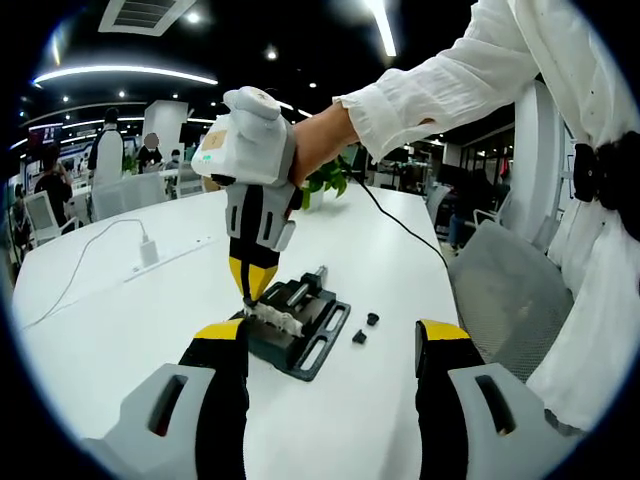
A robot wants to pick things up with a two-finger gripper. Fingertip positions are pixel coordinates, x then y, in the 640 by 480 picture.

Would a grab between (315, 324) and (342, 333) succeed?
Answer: No

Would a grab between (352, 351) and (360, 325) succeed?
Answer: Yes

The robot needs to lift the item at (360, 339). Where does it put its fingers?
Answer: [[345, 336], [373, 343]]

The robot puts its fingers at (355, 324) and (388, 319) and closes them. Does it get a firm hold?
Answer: Yes

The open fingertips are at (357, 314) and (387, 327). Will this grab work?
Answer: Yes

